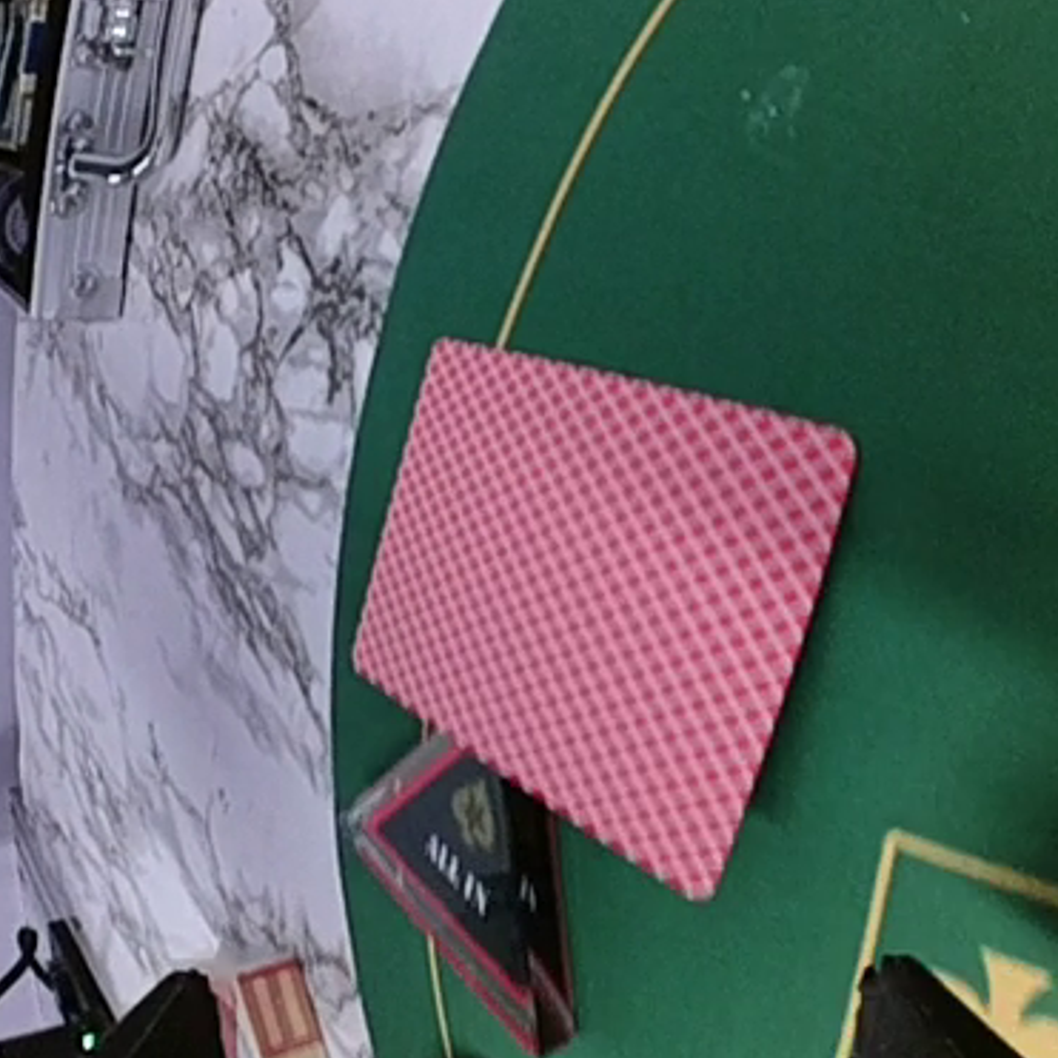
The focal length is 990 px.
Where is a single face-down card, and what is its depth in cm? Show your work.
Position in the image: (605, 603)
Edge pixels: (536, 796), (652, 382)
Apparent span = √((652 − 536)² + (796 − 382)²) = 430 px
True span ≈ 6.4 cm
Depth = focal length × true span / apparent span = 990 × 6.4 / 430 = 14.7 cm
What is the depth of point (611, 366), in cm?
14.5
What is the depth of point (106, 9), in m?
0.27
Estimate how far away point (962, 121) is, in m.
0.10
